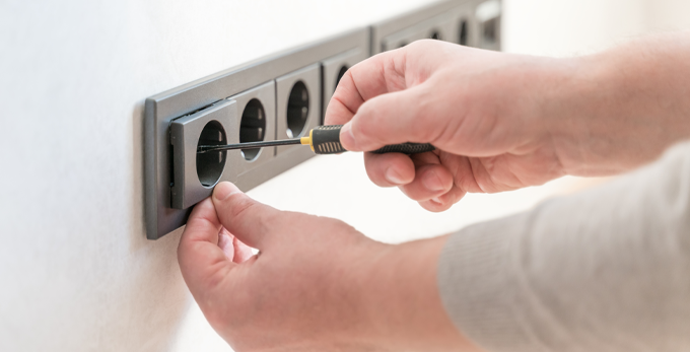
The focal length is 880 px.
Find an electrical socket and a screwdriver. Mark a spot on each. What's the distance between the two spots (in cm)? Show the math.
Electrical socket: pixel (204, 164), depth ~ 56.3 cm
Screwdriver: pixel (321, 143), depth ~ 55.1 cm
Difference across the image ~ 7.6 cm
Depth difference = 56.3 - 55.1 = 1.2 cm
Straight-line distance = sqrt(difference across the image**2 + depth difference**2) = sqrt(7.6**2 + 1.2**2) = 7.7 cm
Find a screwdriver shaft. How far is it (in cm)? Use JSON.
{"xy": [247, 145], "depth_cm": 54.4}
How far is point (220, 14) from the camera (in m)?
0.554
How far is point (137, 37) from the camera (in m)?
0.488
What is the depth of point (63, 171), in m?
0.451
